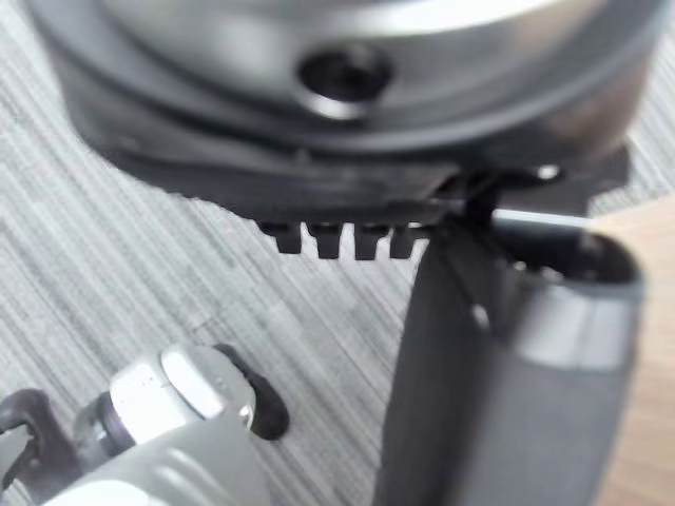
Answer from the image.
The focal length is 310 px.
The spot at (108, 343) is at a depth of 0.503 m.
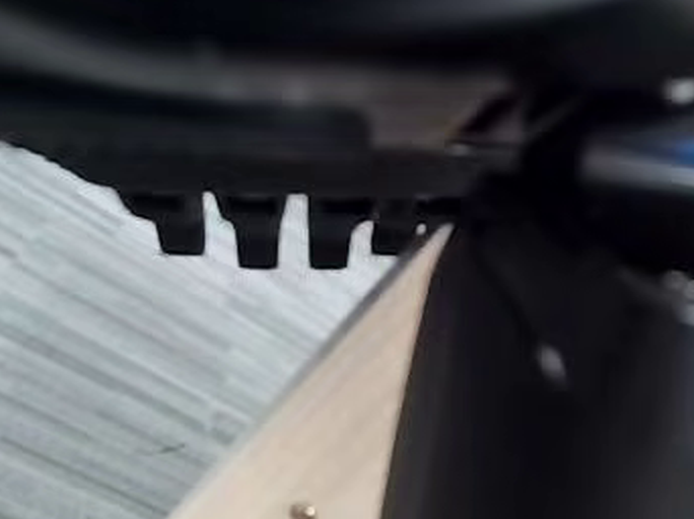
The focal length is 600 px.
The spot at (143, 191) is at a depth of 0.081 m.
